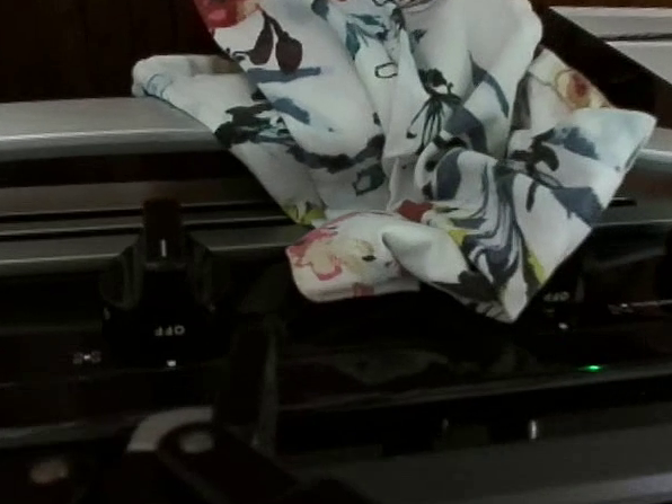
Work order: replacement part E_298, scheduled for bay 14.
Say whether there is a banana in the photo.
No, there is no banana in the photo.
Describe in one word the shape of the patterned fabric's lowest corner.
Pointed
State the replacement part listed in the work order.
E_298
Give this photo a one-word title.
Kitchen
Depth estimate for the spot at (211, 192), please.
About 0.416 m.
